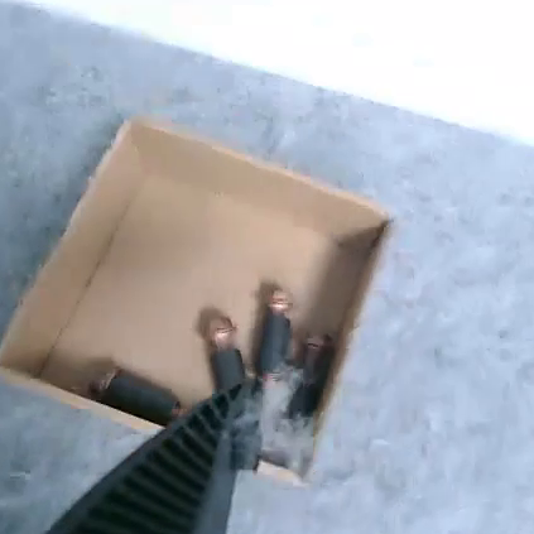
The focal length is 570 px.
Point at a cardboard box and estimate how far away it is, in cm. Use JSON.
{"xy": [184, 224], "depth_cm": 34.5}
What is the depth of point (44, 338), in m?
0.297
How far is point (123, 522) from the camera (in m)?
0.085
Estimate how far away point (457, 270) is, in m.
0.357
